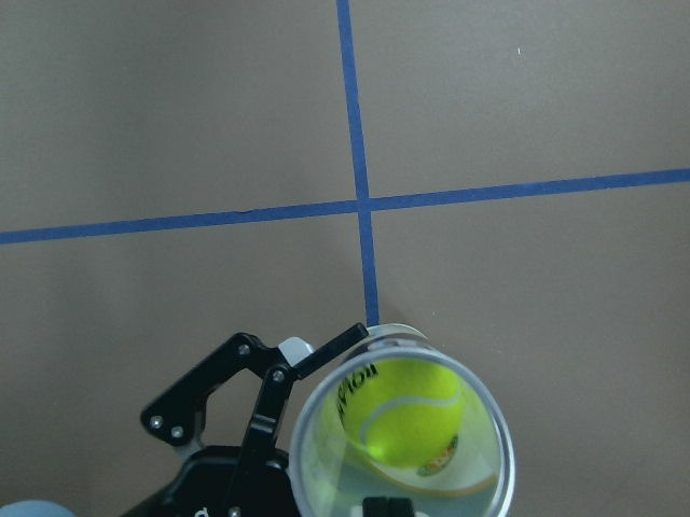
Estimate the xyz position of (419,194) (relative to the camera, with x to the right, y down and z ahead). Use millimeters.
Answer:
(58, -48, 385)

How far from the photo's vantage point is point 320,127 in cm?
39.5

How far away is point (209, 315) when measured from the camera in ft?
1.287

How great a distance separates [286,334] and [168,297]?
0.099 m

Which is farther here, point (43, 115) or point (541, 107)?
point (43, 115)

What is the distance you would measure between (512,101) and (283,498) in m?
0.322

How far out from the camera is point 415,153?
38.7 cm

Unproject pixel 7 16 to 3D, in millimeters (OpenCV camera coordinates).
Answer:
(-291, -207, 425)

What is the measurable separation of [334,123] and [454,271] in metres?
0.150

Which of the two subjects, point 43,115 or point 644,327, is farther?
point 43,115

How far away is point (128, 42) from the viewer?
0.413 m

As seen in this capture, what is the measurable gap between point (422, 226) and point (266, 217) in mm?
122

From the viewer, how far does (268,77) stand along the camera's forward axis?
0.401 meters

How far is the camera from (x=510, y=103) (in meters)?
0.384

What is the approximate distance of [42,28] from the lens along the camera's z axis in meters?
0.421

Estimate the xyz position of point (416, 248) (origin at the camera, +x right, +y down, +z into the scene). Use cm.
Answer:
(5.5, -0.6, 38.2)

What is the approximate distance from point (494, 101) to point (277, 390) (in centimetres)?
28.5

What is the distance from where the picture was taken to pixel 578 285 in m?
0.370

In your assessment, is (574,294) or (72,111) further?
(72,111)

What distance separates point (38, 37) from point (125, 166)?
0.140 metres

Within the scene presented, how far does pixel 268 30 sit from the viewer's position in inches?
15.90
